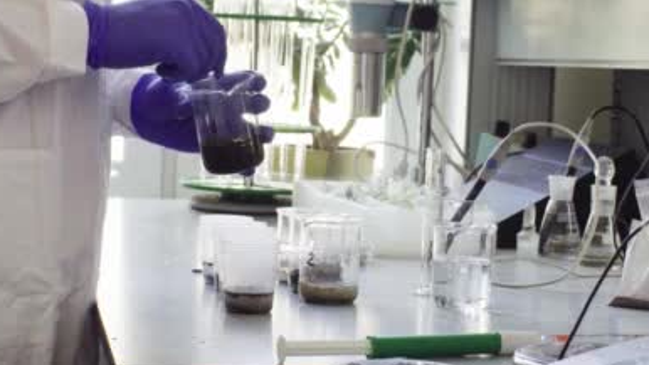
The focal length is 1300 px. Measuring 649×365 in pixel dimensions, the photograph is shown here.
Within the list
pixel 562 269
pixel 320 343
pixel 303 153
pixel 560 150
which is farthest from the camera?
pixel 303 153

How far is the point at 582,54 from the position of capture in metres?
2.30

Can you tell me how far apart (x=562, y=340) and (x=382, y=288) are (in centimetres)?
43

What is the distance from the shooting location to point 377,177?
238cm

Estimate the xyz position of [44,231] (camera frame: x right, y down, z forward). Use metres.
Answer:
(-0.33, 0.06, 1.56)

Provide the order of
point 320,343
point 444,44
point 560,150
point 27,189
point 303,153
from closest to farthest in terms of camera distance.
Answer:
point 320,343
point 27,189
point 560,150
point 303,153
point 444,44

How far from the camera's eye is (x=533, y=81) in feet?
8.47

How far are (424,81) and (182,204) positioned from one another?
1.93 ft

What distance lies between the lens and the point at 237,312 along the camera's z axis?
4.90ft

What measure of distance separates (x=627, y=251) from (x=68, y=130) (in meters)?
0.72

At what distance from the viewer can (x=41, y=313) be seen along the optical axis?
1.56 m

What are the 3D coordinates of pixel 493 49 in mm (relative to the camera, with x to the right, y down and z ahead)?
(339, -267, 2610)

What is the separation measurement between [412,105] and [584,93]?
1352mm

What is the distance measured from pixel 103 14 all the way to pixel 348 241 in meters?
0.41

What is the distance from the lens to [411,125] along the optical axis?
12.8ft

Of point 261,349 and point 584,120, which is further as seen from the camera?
point 584,120

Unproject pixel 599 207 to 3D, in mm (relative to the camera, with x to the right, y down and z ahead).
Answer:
(400, 37, 1890)

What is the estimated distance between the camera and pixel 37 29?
4.89 ft

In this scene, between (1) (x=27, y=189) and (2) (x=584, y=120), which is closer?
(1) (x=27, y=189)

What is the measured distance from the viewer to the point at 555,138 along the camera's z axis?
7.81 ft

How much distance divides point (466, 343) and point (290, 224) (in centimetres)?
52

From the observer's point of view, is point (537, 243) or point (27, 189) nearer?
point (27, 189)

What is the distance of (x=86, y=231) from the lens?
5.37ft
